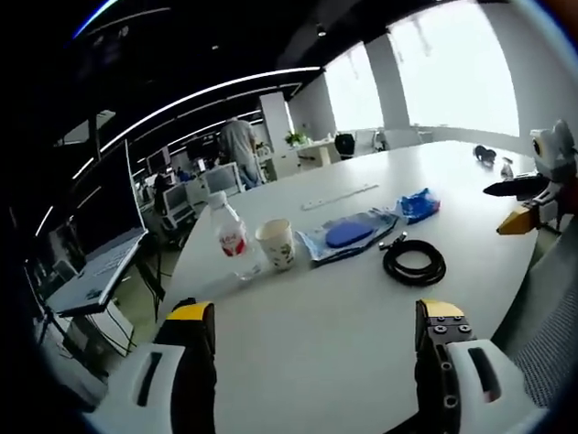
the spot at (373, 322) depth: 20.8 cm
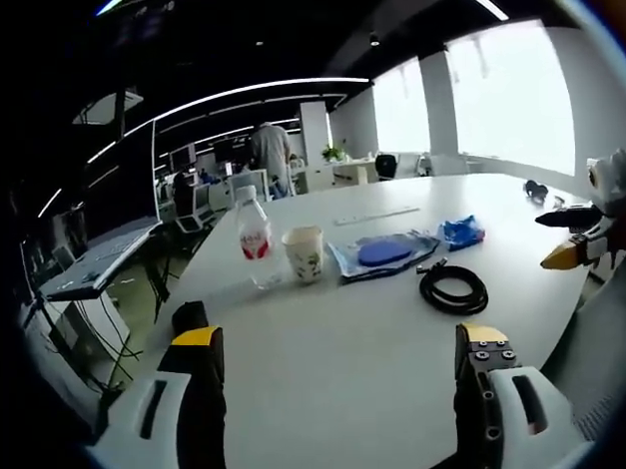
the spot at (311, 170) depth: 324.1 cm
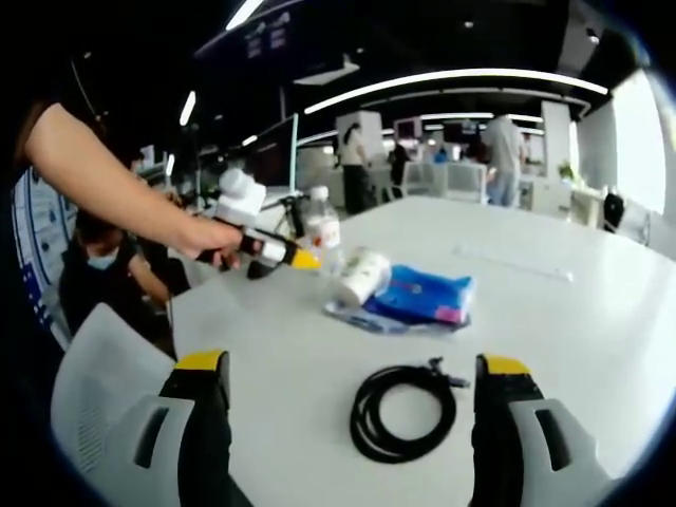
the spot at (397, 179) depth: 281.1 cm
